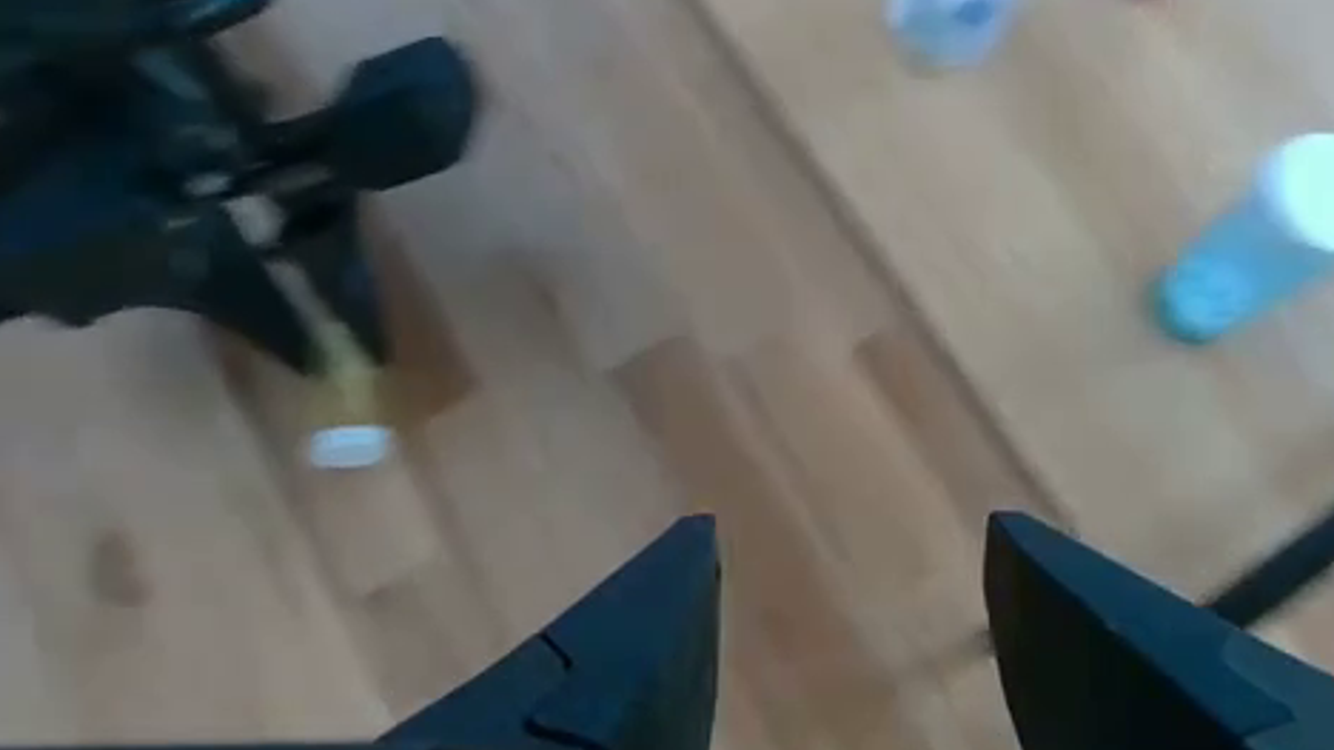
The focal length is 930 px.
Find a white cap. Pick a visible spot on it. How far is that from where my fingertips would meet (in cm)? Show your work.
Where the fingertips would meet: at (869, 550), depth ≈ 10.9 cm
White cap: at (346, 446), depth ≈ 36.3 cm
Ahead = object depth - fingertip depth = 36.3 - 10.9 = 25.4 cm
Right of the fingertips ≈ -18.2 cm
Down from the fingertips ≈ 0.3 cm
Distance = √(ahead² + right² + down²) = √(25.4² + (-18.2)² + 0.3²) = 31.2 cm
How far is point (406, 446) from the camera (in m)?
0.365
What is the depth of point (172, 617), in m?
0.343
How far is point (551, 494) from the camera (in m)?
0.363
